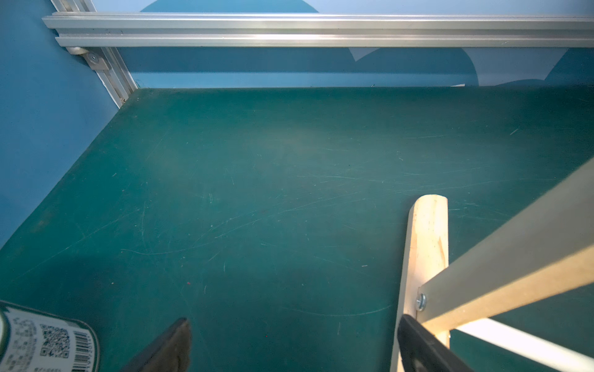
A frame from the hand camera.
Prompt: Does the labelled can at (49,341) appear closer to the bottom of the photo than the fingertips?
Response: yes

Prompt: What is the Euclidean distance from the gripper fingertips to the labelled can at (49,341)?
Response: 14.7 centimetres

